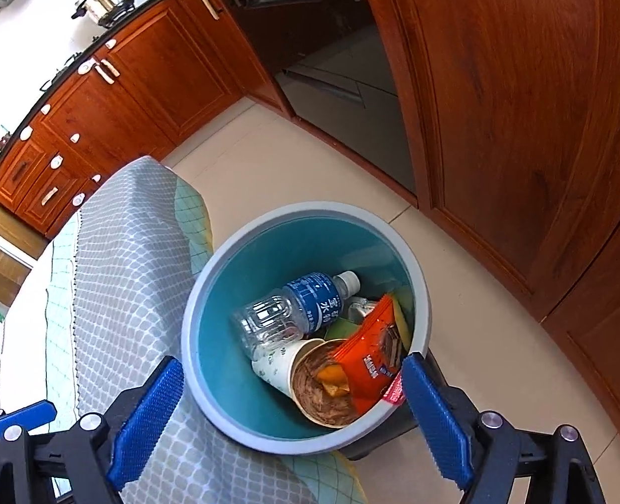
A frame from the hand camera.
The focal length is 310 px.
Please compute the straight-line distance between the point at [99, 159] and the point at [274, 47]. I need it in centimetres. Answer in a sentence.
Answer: The actual distance between the point at [99, 159] and the point at [274, 47] is close to 100.4 cm.
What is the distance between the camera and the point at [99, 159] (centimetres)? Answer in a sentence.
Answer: From the viewpoint of this photo, the point at [99, 159] is 113.7 cm away.
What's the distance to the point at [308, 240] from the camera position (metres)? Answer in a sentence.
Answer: Seen from the camera, the point at [308, 240] lies at a depth of 0.338 m.
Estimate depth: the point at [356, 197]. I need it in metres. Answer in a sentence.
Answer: Relative to the camera, the point at [356, 197] sits at a depth of 0.872 m.
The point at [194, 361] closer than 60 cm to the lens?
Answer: Yes.
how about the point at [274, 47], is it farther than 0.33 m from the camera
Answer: Yes.
